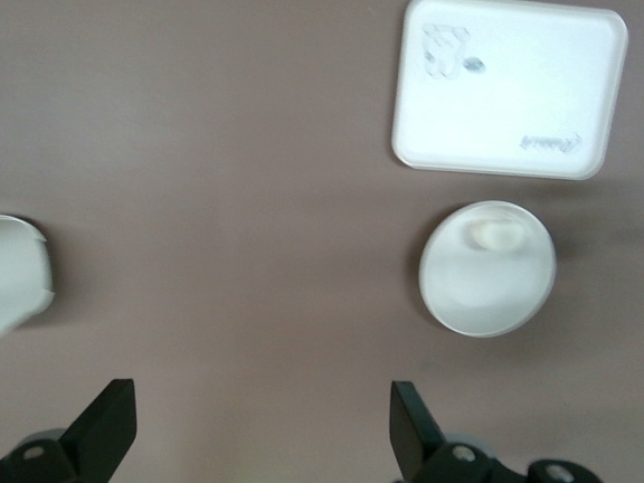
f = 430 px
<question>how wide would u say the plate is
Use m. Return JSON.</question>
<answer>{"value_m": 0.201}</answer>
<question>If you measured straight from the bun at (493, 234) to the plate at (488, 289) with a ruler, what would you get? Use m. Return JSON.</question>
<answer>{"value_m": 0.084}</answer>
